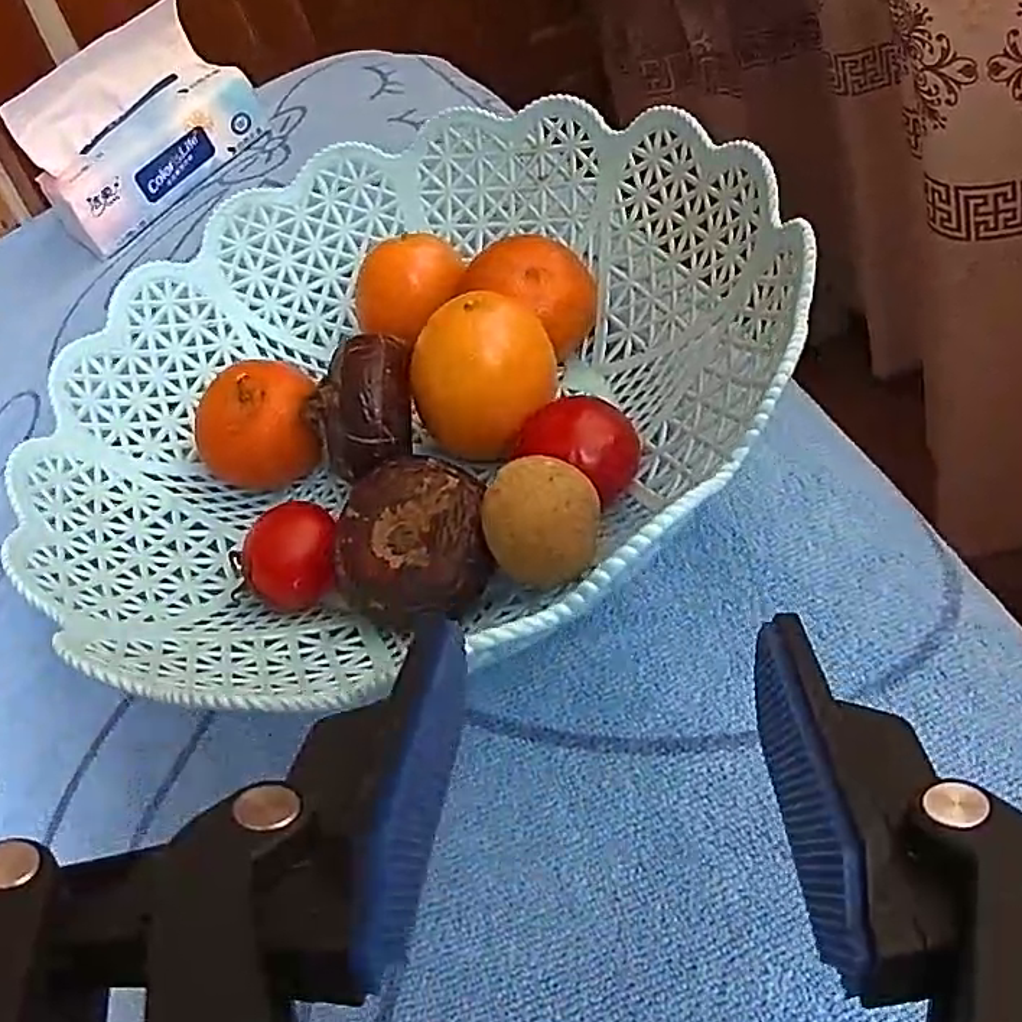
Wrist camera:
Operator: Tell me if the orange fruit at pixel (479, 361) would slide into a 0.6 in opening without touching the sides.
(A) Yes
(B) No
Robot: B
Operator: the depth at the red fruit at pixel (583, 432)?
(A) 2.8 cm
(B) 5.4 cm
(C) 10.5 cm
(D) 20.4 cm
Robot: D
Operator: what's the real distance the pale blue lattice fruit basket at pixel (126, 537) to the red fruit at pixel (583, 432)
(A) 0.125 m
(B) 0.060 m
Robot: A
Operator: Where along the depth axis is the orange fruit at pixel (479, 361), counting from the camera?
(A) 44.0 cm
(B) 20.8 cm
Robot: B
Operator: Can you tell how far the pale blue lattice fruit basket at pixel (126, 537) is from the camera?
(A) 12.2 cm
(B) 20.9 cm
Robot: B
